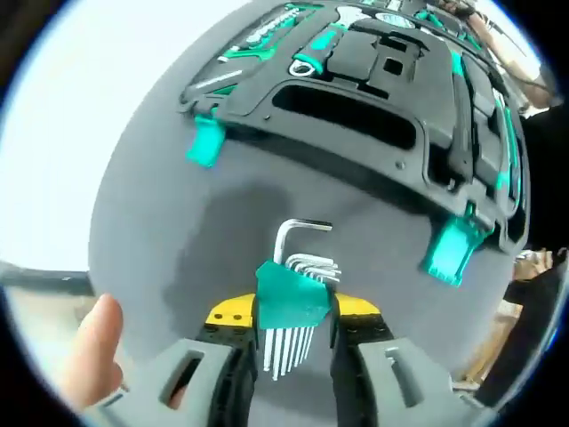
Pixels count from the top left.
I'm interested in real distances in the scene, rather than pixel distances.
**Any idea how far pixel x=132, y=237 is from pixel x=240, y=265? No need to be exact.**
~19 centimeters

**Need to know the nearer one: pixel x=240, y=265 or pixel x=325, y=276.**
pixel x=325, y=276

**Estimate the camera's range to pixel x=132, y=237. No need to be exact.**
~20 centimeters

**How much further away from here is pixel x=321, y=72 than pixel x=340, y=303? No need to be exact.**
~3 centimeters

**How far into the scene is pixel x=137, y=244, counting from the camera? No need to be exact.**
~19 centimeters

